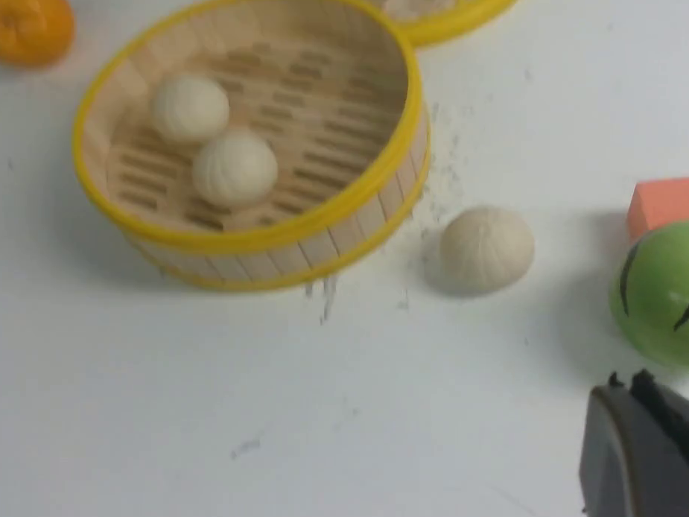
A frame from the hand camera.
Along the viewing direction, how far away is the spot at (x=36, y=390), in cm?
Approx. 43 centimeters
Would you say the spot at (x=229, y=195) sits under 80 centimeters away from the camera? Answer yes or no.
Yes
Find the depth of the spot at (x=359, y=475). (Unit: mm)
Approx. 350 millimeters
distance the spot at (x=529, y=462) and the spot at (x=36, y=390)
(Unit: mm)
Approx. 303 millimeters
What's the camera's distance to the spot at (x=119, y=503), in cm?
Approx. 38 centimeters
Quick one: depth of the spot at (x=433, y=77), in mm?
Approx. 475 millimeters
